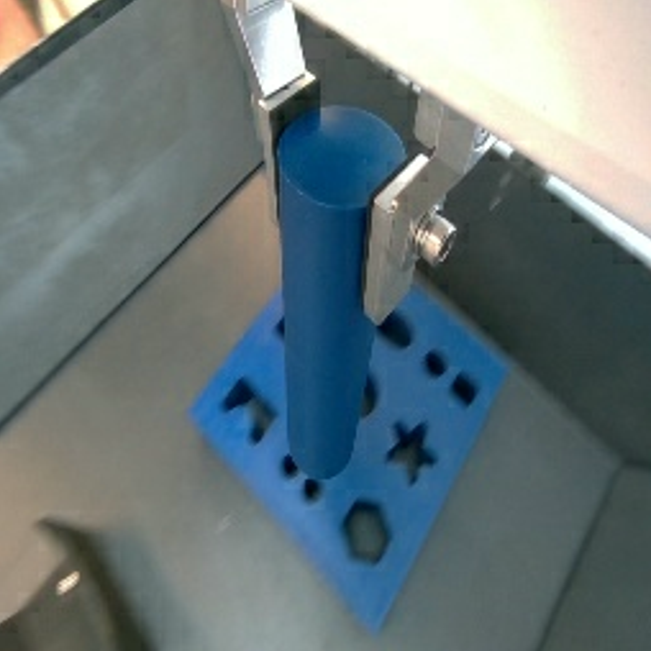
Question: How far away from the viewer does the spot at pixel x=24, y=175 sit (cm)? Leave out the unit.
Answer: 43.8

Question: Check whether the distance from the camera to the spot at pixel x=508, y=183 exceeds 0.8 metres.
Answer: no

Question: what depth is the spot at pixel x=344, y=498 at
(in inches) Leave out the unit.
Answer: 14.2

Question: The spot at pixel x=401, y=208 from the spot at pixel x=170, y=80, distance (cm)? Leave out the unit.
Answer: 50.1

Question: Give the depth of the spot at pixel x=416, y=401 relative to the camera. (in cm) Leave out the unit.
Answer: 39.1

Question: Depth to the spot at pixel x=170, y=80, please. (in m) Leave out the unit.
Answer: 0.505

